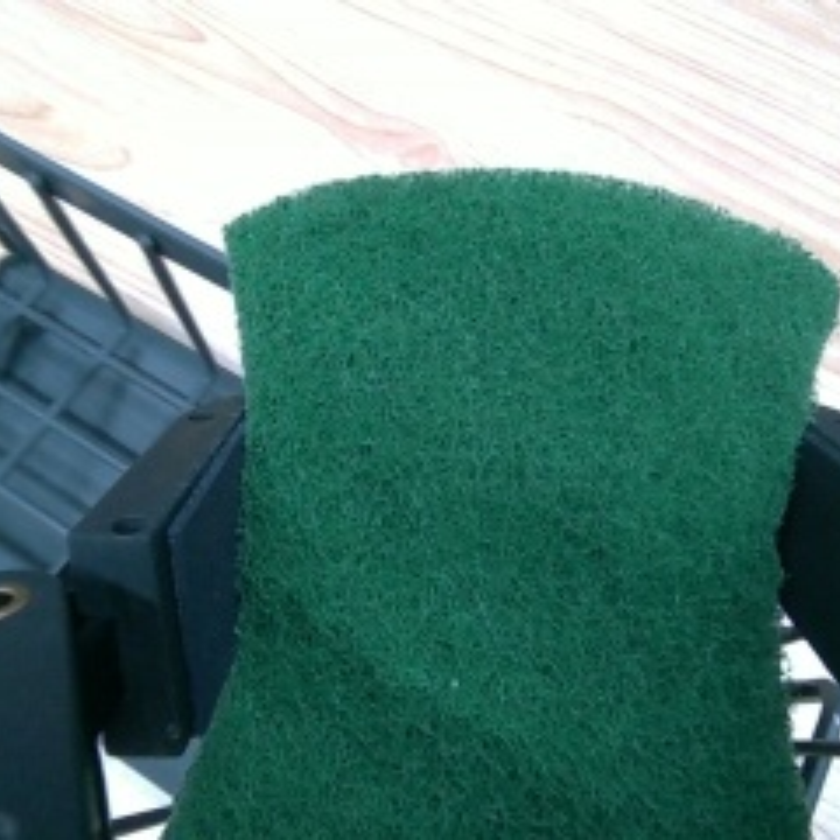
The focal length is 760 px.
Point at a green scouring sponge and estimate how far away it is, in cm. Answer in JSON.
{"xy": [516, 509], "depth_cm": 8.1}
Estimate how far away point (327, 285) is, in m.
0.085
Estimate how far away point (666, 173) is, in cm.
27.5
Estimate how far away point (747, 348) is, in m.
0.086
